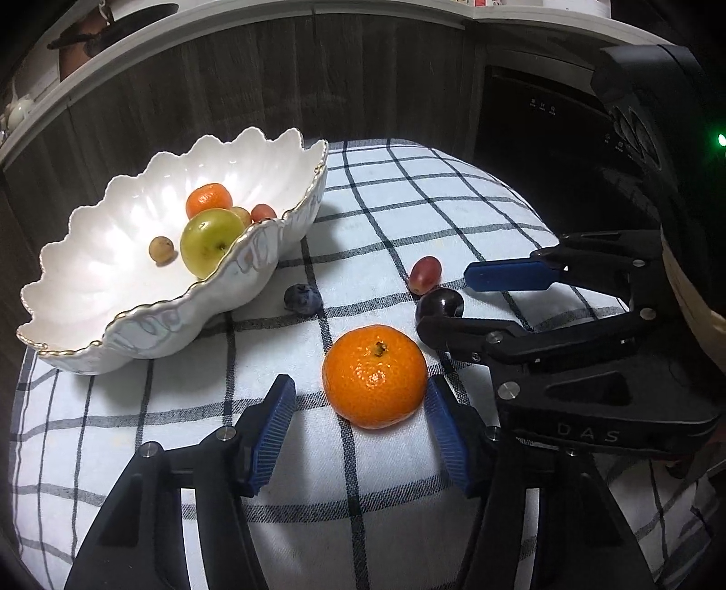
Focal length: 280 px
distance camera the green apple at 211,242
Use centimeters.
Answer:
15
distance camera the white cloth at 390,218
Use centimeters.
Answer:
23
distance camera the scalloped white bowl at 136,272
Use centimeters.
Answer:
19
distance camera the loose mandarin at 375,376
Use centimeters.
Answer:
10
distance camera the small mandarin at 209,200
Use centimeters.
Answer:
20
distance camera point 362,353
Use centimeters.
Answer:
11
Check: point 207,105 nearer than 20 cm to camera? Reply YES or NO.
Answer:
NO
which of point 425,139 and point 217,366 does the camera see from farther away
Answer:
point 425,139
